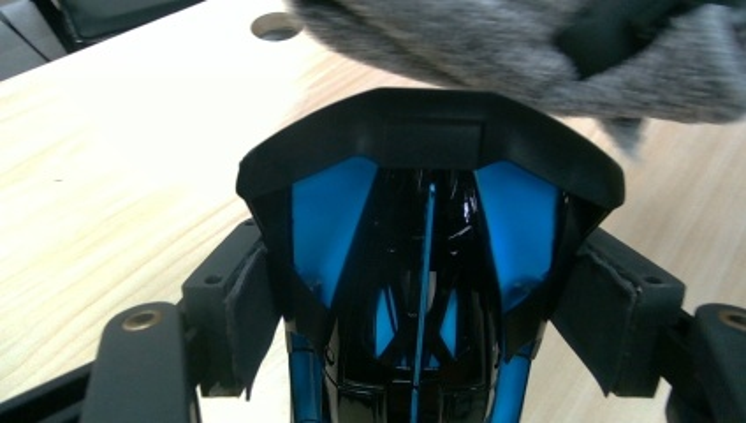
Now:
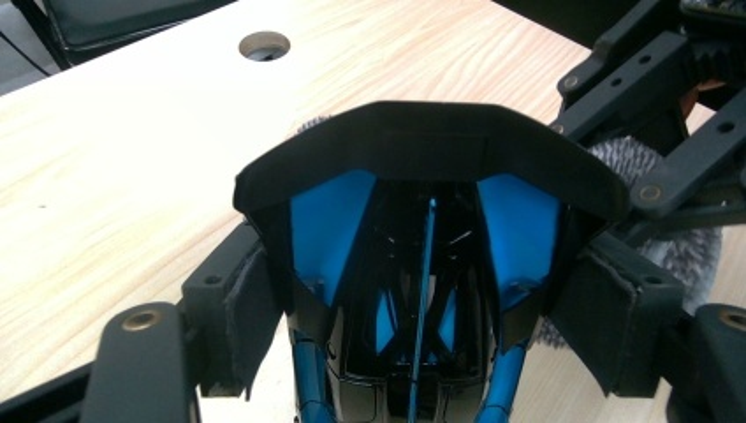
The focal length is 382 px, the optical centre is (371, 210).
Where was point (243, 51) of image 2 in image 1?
[256, 33]
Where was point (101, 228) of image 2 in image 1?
[116, 201]
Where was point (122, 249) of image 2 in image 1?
[137, 221]
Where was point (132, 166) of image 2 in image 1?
[146, 142]
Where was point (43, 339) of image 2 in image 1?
[60, 307]
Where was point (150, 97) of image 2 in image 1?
[163, 76]
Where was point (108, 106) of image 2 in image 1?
[121, 85]
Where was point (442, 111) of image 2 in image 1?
moved
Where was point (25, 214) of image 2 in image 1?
[42, 187]
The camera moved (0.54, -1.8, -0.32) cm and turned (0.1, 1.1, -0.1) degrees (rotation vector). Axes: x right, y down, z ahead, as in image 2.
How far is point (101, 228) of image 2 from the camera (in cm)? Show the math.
Same point in image 1: (116, 201)
Lens distortion: small
Without the rotation = (116, 201) rotated by (-0.1, -1.1, 0.1) degrees = (105, 201)
Parallax in y = 201 - 228 = -27 px
Pixels from centre = 201 - 210 = -9 px
Depth = (focal length * move down - pixels from centre * move ahead) / parallax = (382 * (-1.8) - (-9) * (-0.32)) / (-27) = (-687.6 - 2.88) / (-27) = -690.48 / (-27) = 25.6 cm
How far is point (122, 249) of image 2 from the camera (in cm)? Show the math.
Same point in image 1: (137, 221)
Lens distortion: small
Without the rotation = (137, 221) rotated by (-0.1, -1.1, 0.1) degrees = (127, 221)
Parallax in y = 221 - 249 = -28 px
Pixels from centre = 221 - 210 = 11 px
Depth = (focal length * move down - pixels from centre * move ahead) / parallax = (382 * (-1.8) - 11 * (-0.32)) / (-28) = (-687.6 - (-3.52)) / (-28) = -684.08 / (-28) = 24.4 cm
